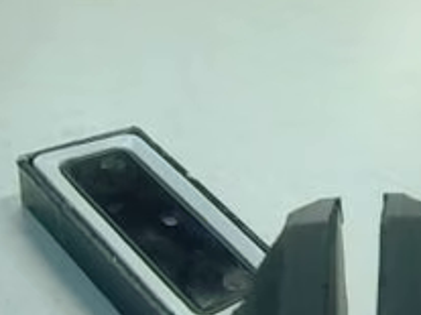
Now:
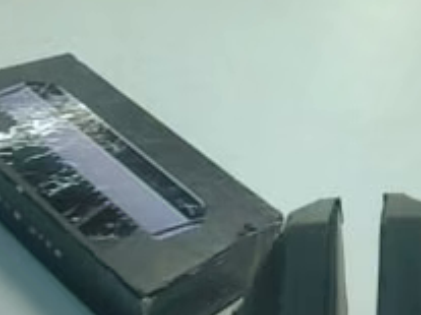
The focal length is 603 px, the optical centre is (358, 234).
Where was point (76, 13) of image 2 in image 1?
[140, 65]
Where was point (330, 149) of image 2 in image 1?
[367, 198]
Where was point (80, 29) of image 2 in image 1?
[143, 81]
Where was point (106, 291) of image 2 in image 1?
out of view
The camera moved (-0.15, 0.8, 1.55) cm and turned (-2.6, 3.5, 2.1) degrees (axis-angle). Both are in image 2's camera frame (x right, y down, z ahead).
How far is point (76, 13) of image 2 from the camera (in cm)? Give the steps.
In image 1: (140, 65)
Lens distortion: small
Corrected for the turn = (140, 65) rotated by (2.6, -3.5, -2.1) degrees = (87, 40)
Shift in y = 40 - 13 = 27 px
Pixels from centre = 40 - 234 = -194 px
Depth = (focal length * move down - pixels from centre * move ahead) / shift = (603 * 0.8 - (-194) * 1.55) / 27 = (482.4 - (-300.7)) / 27 = 783.1 / 27 = 29.0 cm
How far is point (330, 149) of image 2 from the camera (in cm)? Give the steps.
In image 1: (367, 198)
Lens distortion: small
Corrected for the turn = (367, 198) rotated by (2.6, -3.5, -2.1) degrees = (328, 171)
Shift in y = 171 - 149 = 22 px
Pixels from centre = 171 - 234 = -63 px
Depth = (focal length * move down - pixels from centre * move ahead) / shift = (603 * 0.8 - (-63) * 1.55) / 22 = (482.4 - (-97.65)) / 22 = 580.05 / 22 = 26.4 cm
